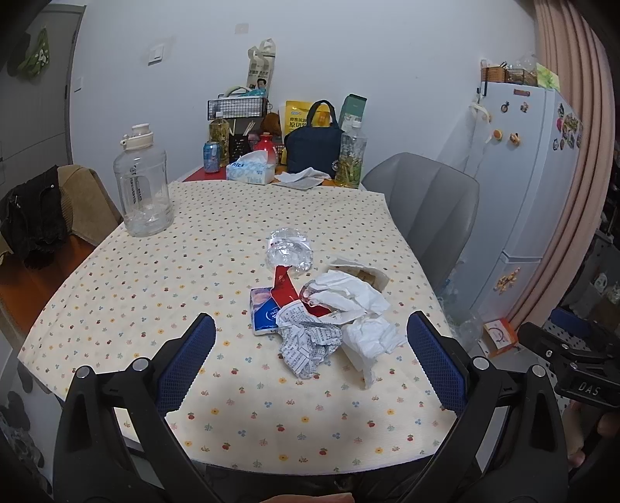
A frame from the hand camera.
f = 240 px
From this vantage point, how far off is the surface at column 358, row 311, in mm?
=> The camera is 250 millimetres from the surface at column 358, row 311.
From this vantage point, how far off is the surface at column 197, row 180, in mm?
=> The camera is 736 millimetres from the surface at column 197, row 180.
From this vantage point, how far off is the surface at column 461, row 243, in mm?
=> The camera is 606 millimetres from the surface at column 461, row 243.
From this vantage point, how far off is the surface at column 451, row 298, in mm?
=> The camera is 1175 millimetres from the surface at column 451, row 298.
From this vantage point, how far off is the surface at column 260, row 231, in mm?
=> The camera is 473 millimetres from the surface at column 260, row 231.
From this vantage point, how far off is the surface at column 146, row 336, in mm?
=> The camera is 232 millimetres from the surface at column 146, row 336.
